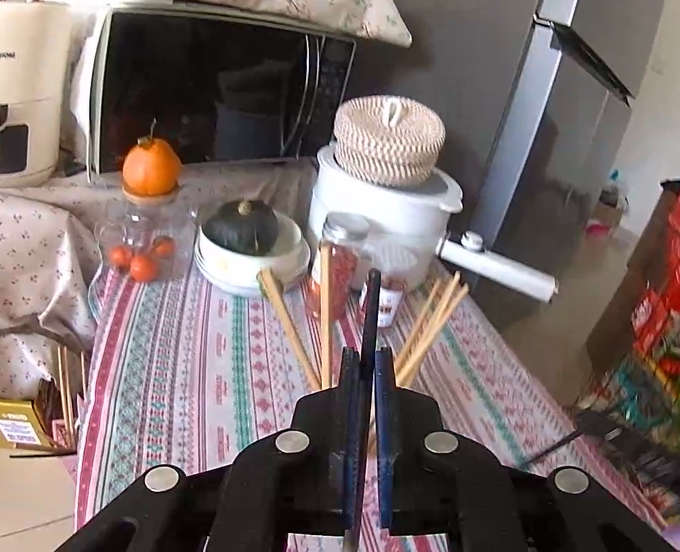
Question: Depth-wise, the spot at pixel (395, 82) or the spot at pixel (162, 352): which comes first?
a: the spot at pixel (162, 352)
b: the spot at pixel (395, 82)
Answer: a

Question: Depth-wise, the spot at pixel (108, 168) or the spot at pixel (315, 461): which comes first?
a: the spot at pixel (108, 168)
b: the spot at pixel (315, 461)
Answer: b

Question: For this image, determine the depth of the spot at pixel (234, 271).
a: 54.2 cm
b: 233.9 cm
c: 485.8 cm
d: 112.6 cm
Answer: a

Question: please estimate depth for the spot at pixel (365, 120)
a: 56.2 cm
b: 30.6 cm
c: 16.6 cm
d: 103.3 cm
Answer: a

